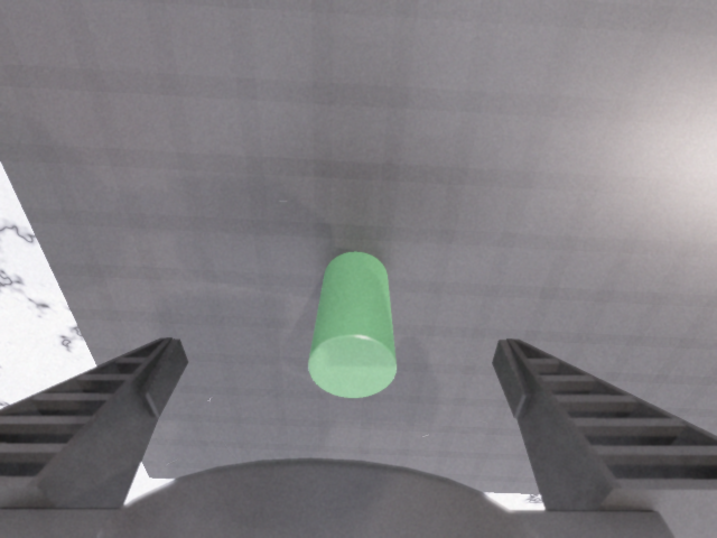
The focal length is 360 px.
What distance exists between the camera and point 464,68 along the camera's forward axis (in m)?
0.107

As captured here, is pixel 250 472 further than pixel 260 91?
No

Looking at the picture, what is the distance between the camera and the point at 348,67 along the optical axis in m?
0.107

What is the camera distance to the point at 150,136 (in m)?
0.118

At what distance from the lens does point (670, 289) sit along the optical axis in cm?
14.7

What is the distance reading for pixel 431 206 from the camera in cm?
12.9

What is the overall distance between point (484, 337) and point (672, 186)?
0.088 metres

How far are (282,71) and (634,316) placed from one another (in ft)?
0.557

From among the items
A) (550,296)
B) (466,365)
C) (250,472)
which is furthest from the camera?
(466,365)

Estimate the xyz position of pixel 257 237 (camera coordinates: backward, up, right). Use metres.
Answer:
(-0.137, 0.012, -0.039)

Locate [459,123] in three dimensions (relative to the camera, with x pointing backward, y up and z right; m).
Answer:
(-0.115, 0.047, 0.033)

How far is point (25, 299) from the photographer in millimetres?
155

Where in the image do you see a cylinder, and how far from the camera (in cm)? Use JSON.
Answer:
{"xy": [353, 328], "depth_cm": 10.1}

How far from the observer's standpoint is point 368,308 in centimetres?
11.0

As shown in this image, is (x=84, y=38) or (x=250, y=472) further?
(x=84, y=38)

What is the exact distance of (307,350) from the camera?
168mm

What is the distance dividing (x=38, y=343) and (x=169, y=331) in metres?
0.065

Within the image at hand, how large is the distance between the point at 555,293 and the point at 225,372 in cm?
15.6
